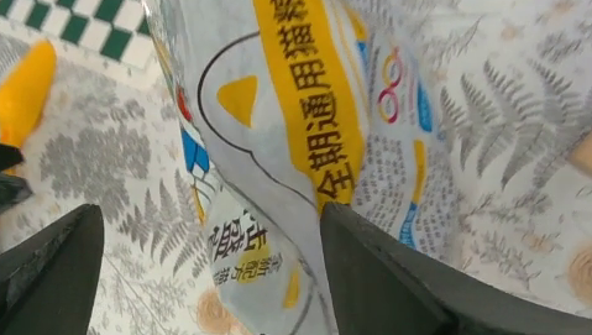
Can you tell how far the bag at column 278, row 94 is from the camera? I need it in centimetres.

23.0

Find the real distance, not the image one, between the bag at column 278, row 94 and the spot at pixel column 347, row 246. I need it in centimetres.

11.7

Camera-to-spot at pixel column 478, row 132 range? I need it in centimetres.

43.4

